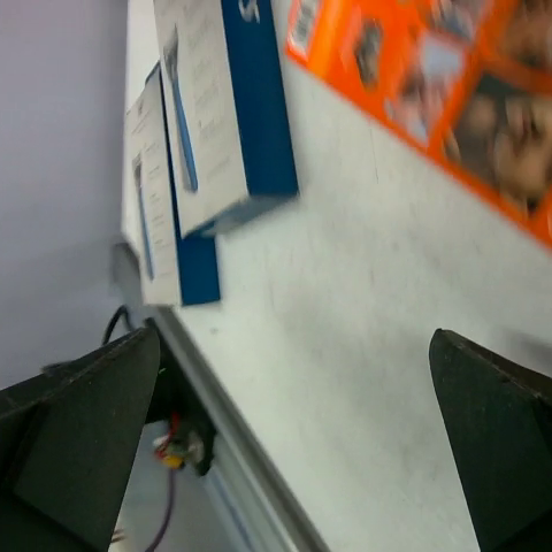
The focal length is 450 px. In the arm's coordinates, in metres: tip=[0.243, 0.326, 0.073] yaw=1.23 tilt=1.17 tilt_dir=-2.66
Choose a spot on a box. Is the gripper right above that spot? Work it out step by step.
Box: at (223, 91)
Spot straight below the gripper: (439, 304)
Offset right in the picture: about -0.130 m
Offset up in the picture: about 0.099 m
Picture right, in the arm's axes = (cos(yaw), sin(yaw)) = (cos(1.23), sin(1.23)) = (0.334, 0.942)
Picture up, in the arm's axes = (-sin(yaw), cos(yaw)) = (-0.942, 0.334)
Move = offset right * picture right + offset up * picture up = -0.130 * (0.334, 0.942) + 0.099 * (-0.942, 0.334) = (-0.137, -0.089) m
Goal = tip + move = (0.243, 0.326) + (-0.137, -0.089) = (0.106, 0.237) m
Length of the move = sqrt((-0.137)^2 + (-0.089)^2) = 0.163 m
Lined up (within 0.02 m)? 0.163 >= 0.02, so no
